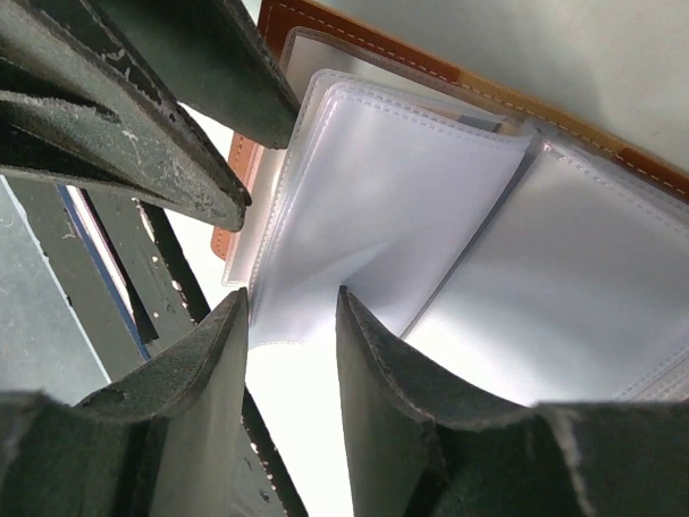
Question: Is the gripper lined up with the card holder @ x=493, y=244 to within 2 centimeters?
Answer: no

